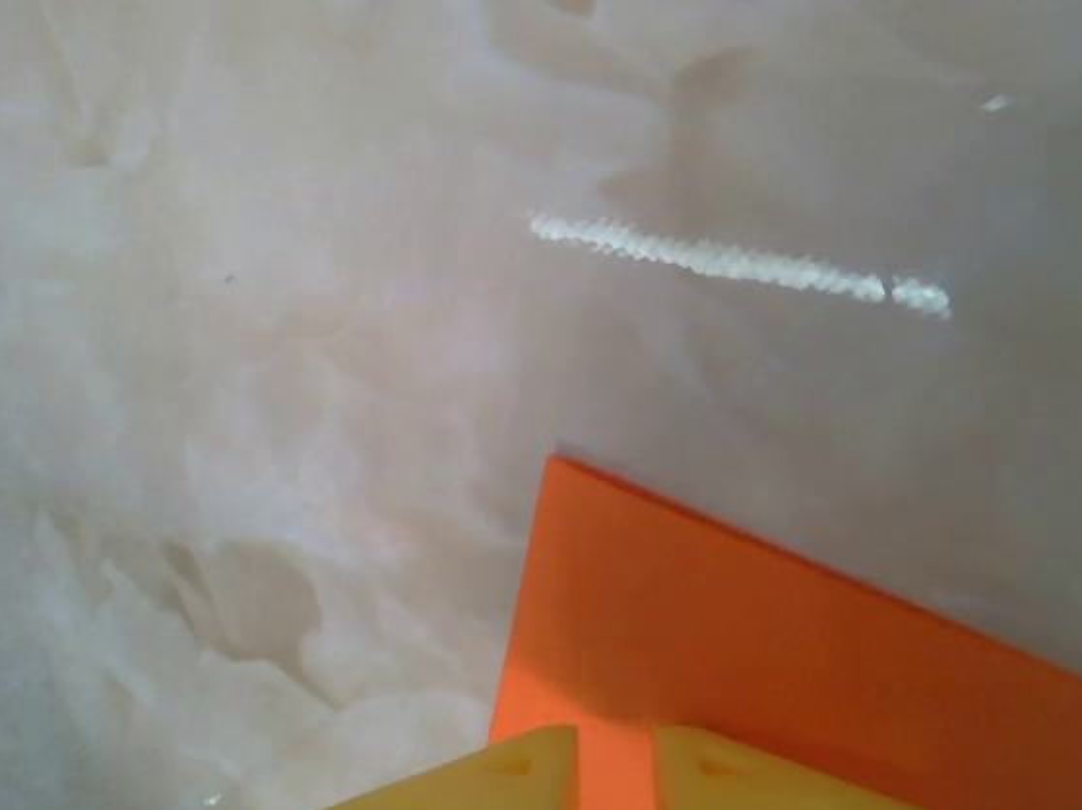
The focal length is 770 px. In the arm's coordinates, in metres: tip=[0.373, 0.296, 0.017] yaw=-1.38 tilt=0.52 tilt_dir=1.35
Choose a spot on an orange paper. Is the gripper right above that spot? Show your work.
Orange paper: at (658, 615)
Spot straight below the gripper: (640, 735)
Offset right in the picture: about 0.002 m
Offset up in the picture: about 0.018 m
Picture right, in the arm's axes = (cos(yaw), sin(yaw)) = (cos(-1.38), sin(-1.38)) = (0.190, -0.982)
Picture up, in the arm's axes = (-sin(yaw), cos(yaw)) = (0.982, 0.190)
Move = offset right * picture right + offset up * picture up = 0.002 * (0.190, -0.982) + 0.018 * (0.982, 0.190) = (0.018, 0.001) m
Target = tip + move = (0.373, 0.296) + (0.018, 0.001) = (0.391, 0.297) m
Distance to move = sqrt(0.018^2 + 0.001^2) = 0.018 m
Lined up (within 0.02 m)? 0.018 < 0.02, so yes
